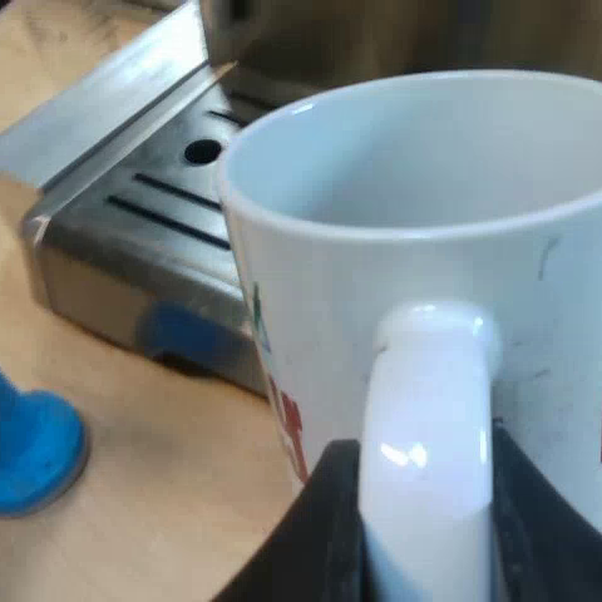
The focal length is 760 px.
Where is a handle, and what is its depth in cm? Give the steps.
Location: (424, 463)
Opposite edges: (362, 448), (491, 454)
Size in pixels = √((491 − 362)² + (454 − 448)²) = 129 px
Actual size ≈ 1.6 cm
Depth = focal length × actual size / size in pixels = 760 × 1.6 / 129 = 9.4 cm
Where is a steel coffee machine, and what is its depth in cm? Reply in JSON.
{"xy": [104, 172], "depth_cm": 33.3}
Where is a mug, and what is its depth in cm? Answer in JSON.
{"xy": [447, 235], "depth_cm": 11.2}
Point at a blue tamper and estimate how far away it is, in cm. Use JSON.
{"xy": [36, 429], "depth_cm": 29.2}
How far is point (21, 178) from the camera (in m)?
0.342
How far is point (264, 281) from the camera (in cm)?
13.0
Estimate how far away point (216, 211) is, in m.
0.309
